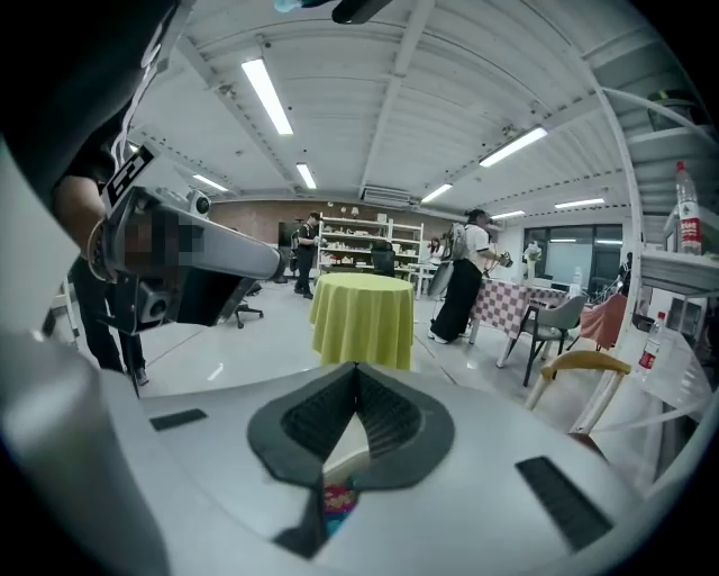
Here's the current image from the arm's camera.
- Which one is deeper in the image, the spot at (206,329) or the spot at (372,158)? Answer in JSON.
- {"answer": "spot at (372,158)"}
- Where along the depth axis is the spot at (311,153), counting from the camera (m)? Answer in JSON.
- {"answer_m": 2.94}
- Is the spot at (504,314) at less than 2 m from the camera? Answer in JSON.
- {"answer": true}
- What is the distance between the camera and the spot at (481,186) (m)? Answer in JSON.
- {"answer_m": 3.39}
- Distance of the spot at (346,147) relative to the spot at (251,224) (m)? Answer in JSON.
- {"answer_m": 4.09}
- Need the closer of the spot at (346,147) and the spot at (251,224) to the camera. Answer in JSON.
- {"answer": "spot at (346,147)"}
